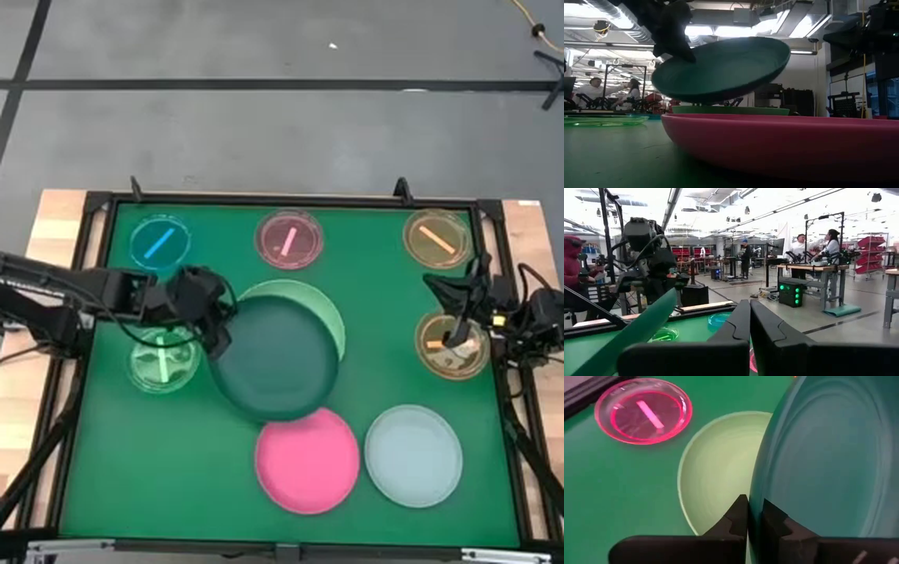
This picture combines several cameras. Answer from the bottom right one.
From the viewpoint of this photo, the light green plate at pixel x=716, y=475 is 26.6 cm away.
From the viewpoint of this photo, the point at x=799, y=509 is 12.7 cm away.
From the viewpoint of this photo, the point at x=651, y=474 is 26.7 cm away.
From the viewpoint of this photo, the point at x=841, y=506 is 14.5 cm away.
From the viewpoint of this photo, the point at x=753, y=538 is 8.6 cm away.
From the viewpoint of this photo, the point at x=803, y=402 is 11.4 cm away.
